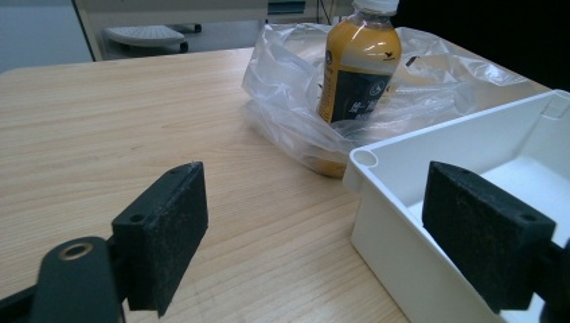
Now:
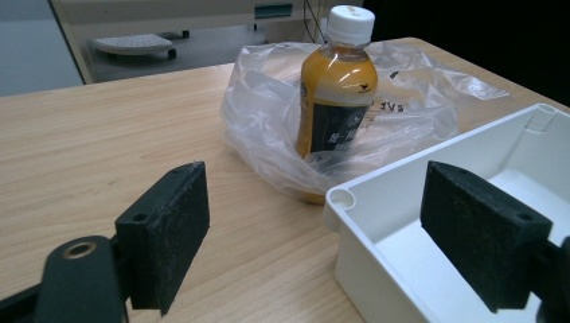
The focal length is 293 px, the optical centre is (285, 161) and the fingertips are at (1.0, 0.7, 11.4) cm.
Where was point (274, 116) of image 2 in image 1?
[296, 88]
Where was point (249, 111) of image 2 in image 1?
[272, 81]
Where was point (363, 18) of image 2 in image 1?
out of view
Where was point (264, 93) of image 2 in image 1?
[288, 64]
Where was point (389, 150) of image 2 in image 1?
[410, 118]
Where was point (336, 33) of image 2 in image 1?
[364, 0]
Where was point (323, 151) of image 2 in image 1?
[344, 120]
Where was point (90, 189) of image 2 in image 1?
[114, 152]
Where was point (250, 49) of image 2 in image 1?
[273, 26]
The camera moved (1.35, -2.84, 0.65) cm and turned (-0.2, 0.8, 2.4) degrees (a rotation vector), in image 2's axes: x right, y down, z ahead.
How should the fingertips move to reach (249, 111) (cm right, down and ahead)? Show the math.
In image 1: (272, 81)
Lens distortion: small
Without the rotation = (272, 81) rotated by (0.2, -0.8, -2.4) degrees = (265, 81)
Disparity in y = 81 - 111 = -30 px
Pixels from centre = 81 - 161 = -80 px
Depth = (focal length · move down - pixels from centre · move ahead) / disparity = (293 · (-2.84) - (-80) · 0.65) / (-30) = (-832.12 - (-52)) / (-30) = -780.12 / (-30) = 26.0 cm
Right of the camera = (x - centre x) · depth / focal length = (249 - 285) · 26.0 / 293 = -3.2 cm
Down from the camera = (y - centre y) · depth / focal length = (111 - 161) · 26.0 / 293 = -4.4 cm
Offset = (right, down, depth) - fingertips = (-3.2, -4.4, 26.0) - (1.0, 0.7, 11.4) = (-4.2, -5.1, 14.6) cm
Would the fingertips close on that exact spot? no
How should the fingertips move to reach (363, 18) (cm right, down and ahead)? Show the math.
In image 1: out of view, so can't triangulate
Depth ≈ 18.5 cm
Right of the camera = (x - centre x) · depth / focal length = (363 - 285) · 18.5 / 293 = 4.9 cm
Down from the camera = (y - centre y) · depth / focal length = (18 - 161) · 18.5 / 293 = -9.0 cm
Offset = (right, down, depth) - fingertips = (4.9, -9.0, 18.5) - (1.0, 0.7, 11.4) = (3.9, -9.7, 7.1) cm
Would the fingertips close on that exact spot? no
